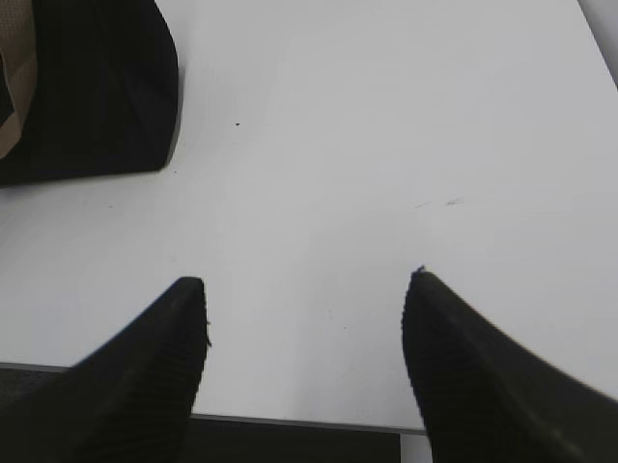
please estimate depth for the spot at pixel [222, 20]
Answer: about 0.536 m
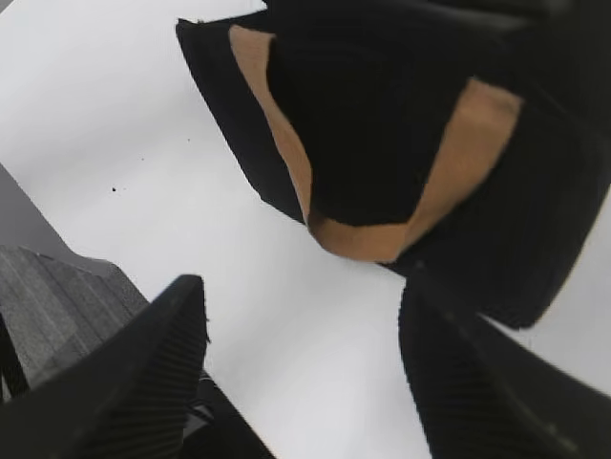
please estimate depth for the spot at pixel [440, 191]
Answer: about 0.260 m
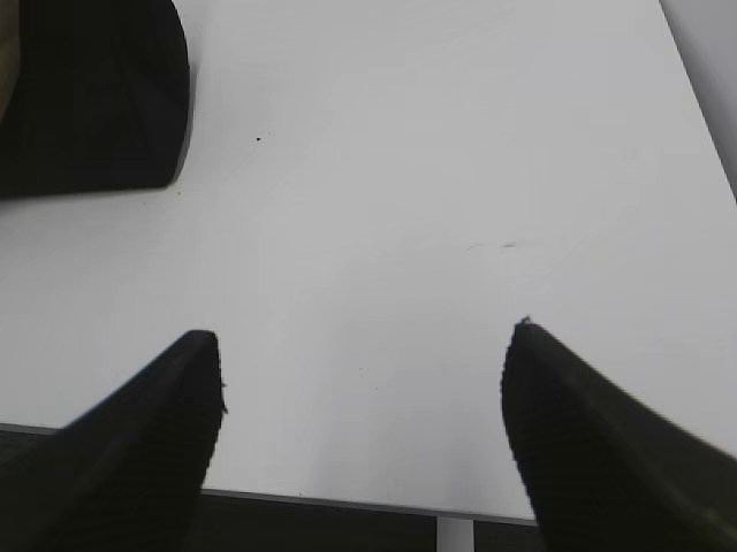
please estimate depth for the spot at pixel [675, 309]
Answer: about 0.371 m
